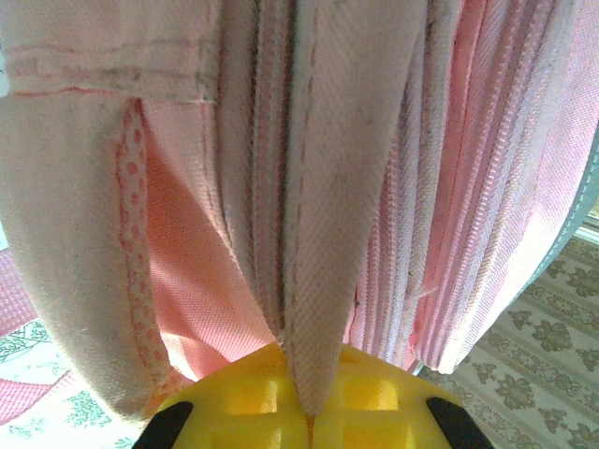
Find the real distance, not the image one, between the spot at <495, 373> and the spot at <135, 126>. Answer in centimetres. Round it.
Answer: About 88cm
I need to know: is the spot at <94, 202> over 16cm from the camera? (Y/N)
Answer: N
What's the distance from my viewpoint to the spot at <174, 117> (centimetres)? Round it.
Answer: About 7cm
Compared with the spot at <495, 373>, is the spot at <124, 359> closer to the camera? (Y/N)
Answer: Y
